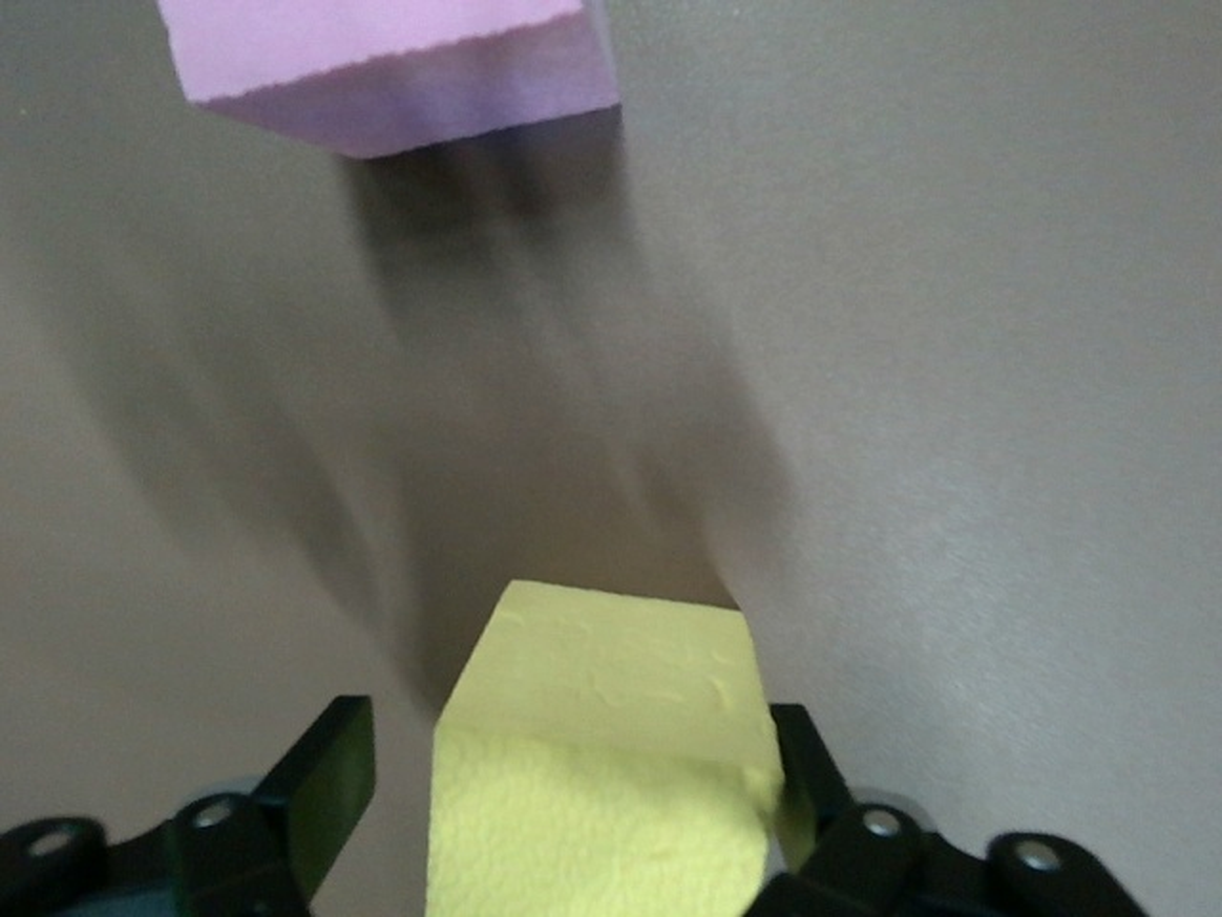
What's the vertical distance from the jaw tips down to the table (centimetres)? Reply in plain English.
To bring its tips level with the table, the hand must descend 2.5 cm.
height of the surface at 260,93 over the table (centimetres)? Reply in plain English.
Relative to the table, the height of the surface at 260,93 is 5.8 cm.
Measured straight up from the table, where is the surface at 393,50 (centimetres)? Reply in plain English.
The surface at 393,50 is 6.0 cm above the table.
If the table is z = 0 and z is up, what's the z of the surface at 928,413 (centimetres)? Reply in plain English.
Measured up from the table, the surface at 928,413 is at 0.0 cm.
